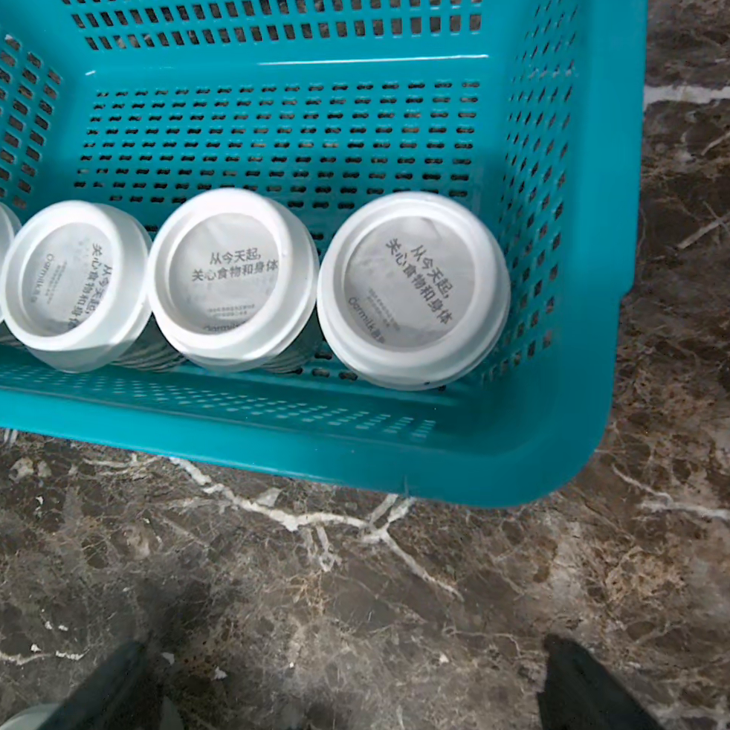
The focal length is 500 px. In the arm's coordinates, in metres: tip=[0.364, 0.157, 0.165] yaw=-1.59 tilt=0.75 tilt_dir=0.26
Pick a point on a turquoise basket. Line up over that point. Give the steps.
Turquoise basket: at (327, 63)
Going straight down, the gripper lands at: (423, 574)
Offset right in the picture ≈ -0.047 m
Offset up in the picture ≈ 0.271 m
Picture right, in the arm's axes = (cos(yaw), sin(yaw)) = (cos(-1.59), sin(-1.59)) = (-0.019, -1.000)
Picture up, in the arm's axes = (-sin(yaw), cos(yaw)) = (1.000, -0.019)
Move = offset right × picture right + offset up × picture up = -0.047 × (-0.019, -1.000) + 0.271 × (1.000, -0.019) = (0.272, 0.042) m
Goal = tip + move = (0.364, 0.157) + (0.272, 0.042) = (0.636, 0.199) m
Length of the move = √(0.272² + 0.042²) = 0.275 m
Lined up to begin with (within 0.02 m)? 0.275 ≥ 0.02, so no
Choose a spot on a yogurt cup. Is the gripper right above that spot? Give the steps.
Yogurt cup: at (416, 290)
Going straight down, the gripper lands at: (423, 574)
Offset right in the picture ≈ 0.008 m
Offset up in the picture ≈ 0.104 m
Picture right, in the arm's axes = (cos(yaw), sin(yaw)) = (cos(-1.59), sin(-1.59)) = (-0.019, -1.000)
Picture up, in the arm's axes = (-sin(yaw), cos(yaw)) = (1.000, -0.019)
Move = offset right × picture right + offset up × picture up = 0.008 × (-0.019, -1.000) + 0.104 × (1.000, -0.019) = (0.104, -0.010) m
Goal = tip + move = (0.364, 0.157) + (0.104, -0.010) = (0.468, 0.147) m
Length of the move = √(0.104² + (-0.010)²) = 0.104 m
Lined up (within 0.02 m)? 0.104 ≥ 0.02, so no
